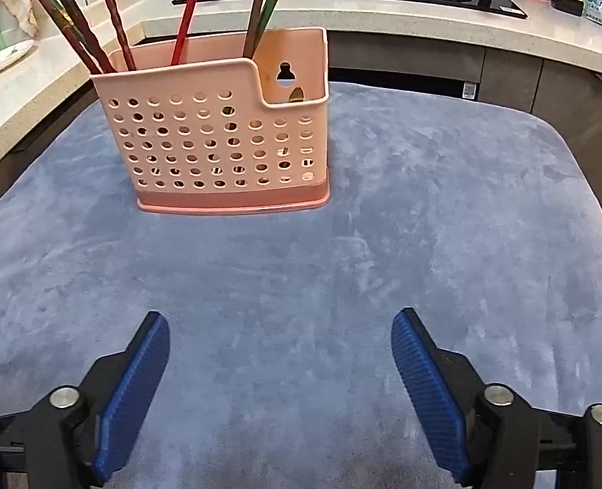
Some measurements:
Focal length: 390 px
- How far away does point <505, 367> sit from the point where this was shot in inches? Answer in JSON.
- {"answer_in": 9.6}
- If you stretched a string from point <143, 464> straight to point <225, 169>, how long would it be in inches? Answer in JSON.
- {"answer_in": 9.3}
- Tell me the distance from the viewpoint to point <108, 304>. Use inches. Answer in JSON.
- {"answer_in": 11.4}
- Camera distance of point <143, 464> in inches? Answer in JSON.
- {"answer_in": 8.2}
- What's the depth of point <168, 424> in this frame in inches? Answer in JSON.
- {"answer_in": 9.0}
